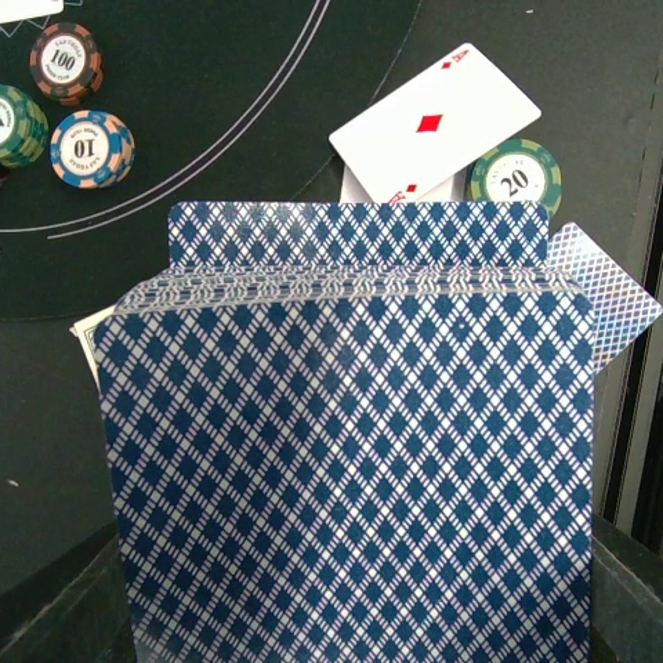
[request] Quick question, how long is the card at <459, 109>?
[reply] ~8 centimeters
[request] Camera-to-green chip at <517, 171> range?
[reply] ~24 centimeters
[request] Tell me how far it is between the green chip at <517, 171> and the card at <459, 109>.
[reply] ~4 centimeters
